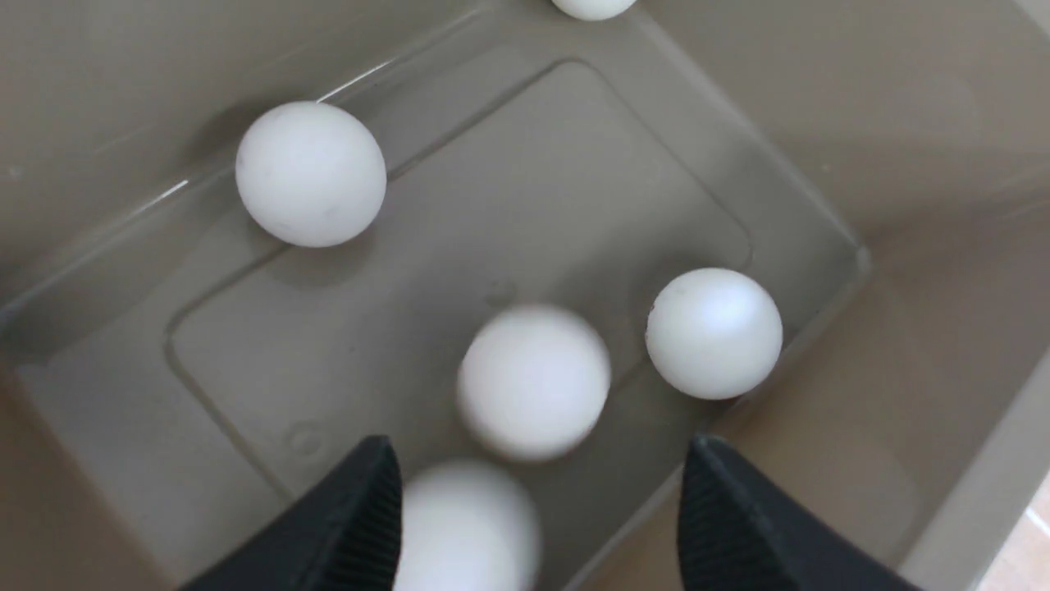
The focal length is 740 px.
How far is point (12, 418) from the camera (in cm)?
18.4
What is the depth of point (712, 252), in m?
0.263
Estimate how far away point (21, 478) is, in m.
0.169
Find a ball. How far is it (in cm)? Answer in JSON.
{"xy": [312, 167], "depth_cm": 18.9}
